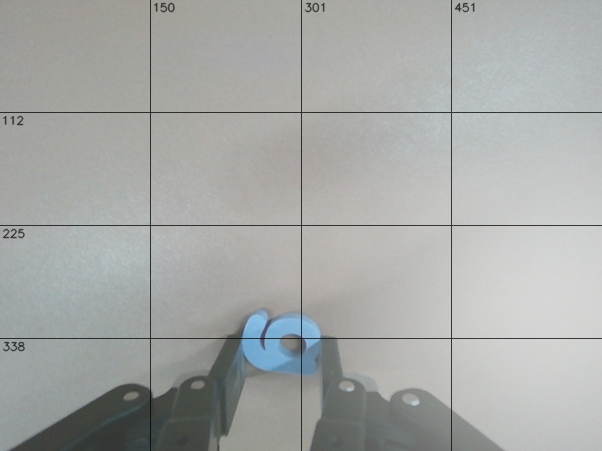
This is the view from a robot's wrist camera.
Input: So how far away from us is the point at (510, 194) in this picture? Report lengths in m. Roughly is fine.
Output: ~0.16 meters
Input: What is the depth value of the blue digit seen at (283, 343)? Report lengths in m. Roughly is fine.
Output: ~0.16 meters
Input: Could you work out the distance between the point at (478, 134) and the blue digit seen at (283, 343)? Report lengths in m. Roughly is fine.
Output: ~0.12 meters
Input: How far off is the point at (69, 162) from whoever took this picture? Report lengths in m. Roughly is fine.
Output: ~0.15 meters
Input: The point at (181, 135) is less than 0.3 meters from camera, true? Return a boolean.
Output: true
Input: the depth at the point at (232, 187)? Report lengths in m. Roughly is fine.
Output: ~0.16 meters
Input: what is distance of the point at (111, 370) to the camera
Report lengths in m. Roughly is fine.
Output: ~0.16 meters
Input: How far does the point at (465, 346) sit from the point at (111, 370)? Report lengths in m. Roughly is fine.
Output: ~0.16 meters
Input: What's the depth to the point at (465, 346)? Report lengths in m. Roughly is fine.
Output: ~0.16 meters
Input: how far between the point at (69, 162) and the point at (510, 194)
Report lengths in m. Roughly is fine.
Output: ~0.19 meters
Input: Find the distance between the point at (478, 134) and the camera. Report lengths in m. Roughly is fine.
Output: ~0.16 meters
